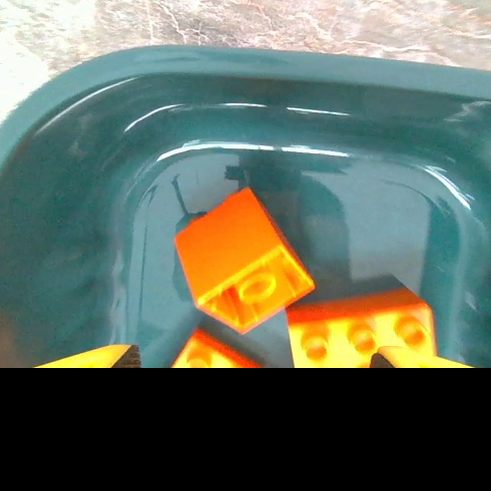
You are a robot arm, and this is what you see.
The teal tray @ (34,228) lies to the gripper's left.
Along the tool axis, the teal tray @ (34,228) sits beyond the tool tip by 2.2 centimeters.
